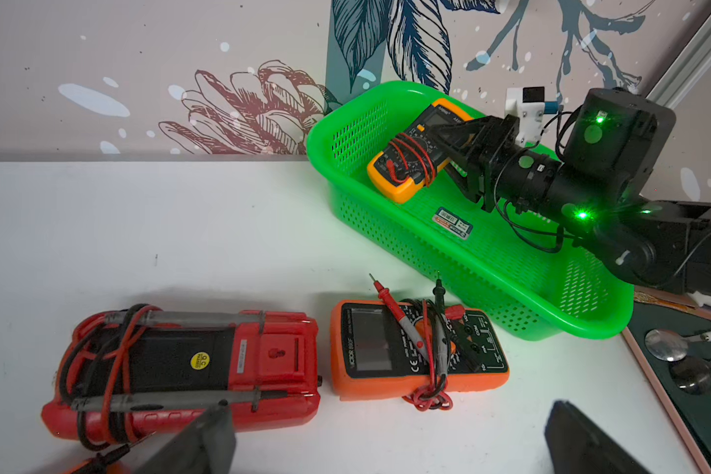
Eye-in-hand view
**Question:** Quick sanity check: is the yellow-orange multimeter seen at (405, 166) closer than 500 millimetres to the end effector tips?
Options: No | Yes
**Answer:** Yes

**Question:** Relative to the gripper, is the orange multimeter seen at (418, 349) on the left?
Options: Yes | No
**Answer:** No

**Question:** In gripper-forward terms, how far away is the orange multimeter seen at (418, 349) from the tips?
Options: 328 millimetres | 71 millimetres | 153 millimetres
**Answer:** 153 millimetres

